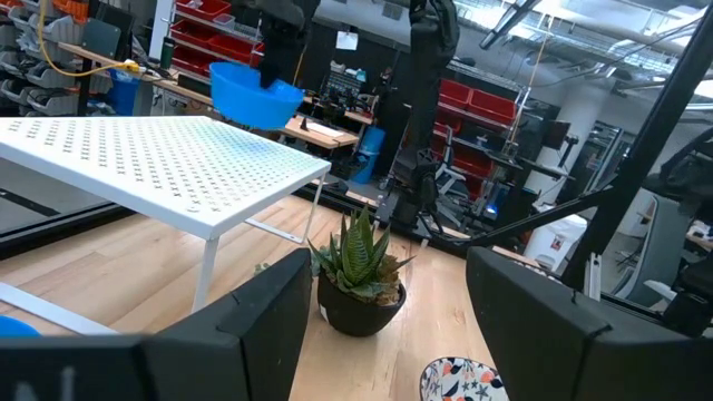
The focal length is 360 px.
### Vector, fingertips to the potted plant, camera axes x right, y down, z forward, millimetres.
-9, 65, 251

